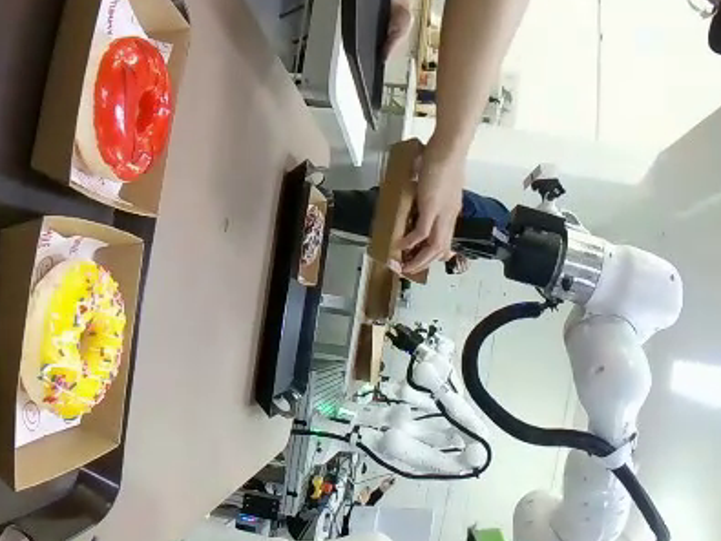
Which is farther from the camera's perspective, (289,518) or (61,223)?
(289,518)

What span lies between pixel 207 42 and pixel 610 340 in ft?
1.864

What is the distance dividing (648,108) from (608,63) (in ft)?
1.552

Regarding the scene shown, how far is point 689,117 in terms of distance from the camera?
442.9 cm

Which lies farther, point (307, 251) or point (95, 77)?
point (307, 251)

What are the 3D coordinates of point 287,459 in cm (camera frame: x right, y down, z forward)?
(-29.9, 78.5, 266.5)

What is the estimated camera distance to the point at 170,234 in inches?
23.03

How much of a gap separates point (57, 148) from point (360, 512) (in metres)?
2.910

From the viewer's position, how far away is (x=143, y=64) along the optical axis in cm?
38.6

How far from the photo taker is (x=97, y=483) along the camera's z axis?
1.428 ft

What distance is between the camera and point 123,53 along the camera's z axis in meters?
0.369

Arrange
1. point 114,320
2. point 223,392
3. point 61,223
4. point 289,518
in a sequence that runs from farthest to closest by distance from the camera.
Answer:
1. point 289,518
2. point 223,392
3. point 114,320
4. point 61,223

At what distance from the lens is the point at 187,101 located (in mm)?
588

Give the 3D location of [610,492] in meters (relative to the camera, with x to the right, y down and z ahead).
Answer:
(0.335, 0.283, 0.798)

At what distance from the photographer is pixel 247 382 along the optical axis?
921mm

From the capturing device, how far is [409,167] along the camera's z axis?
0.727 m

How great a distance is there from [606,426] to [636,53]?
482.0cm

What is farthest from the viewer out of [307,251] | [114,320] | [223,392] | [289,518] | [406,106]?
[406,106]

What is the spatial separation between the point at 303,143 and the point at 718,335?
300.5 cm

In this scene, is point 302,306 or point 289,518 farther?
point 289,518

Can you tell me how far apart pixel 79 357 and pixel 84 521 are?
132 mm

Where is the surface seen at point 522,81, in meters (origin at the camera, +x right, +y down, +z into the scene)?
(1.284, -1.490, 4.979)

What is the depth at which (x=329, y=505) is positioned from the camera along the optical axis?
298.9 cm
